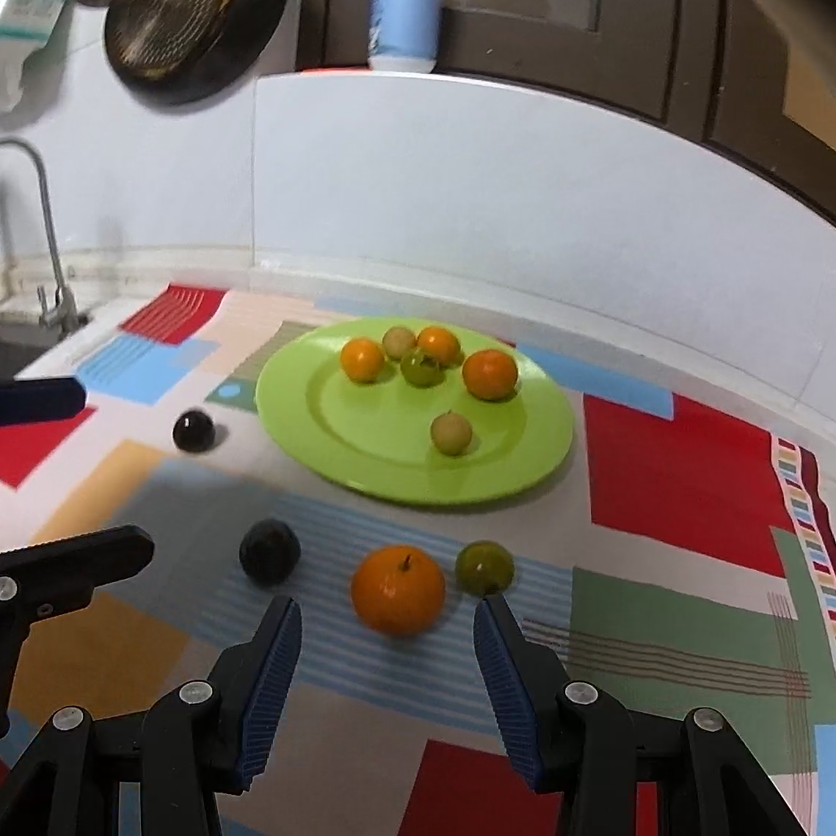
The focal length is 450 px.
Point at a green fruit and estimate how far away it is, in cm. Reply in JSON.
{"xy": [484, 568], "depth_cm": 19.8}
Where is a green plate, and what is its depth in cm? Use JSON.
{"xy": [362, 435], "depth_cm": 28.4}
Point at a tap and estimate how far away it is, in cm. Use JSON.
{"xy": [60, 313], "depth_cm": 38.8}
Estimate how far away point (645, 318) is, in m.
0.336
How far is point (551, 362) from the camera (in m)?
0.367
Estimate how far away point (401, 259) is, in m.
0.373
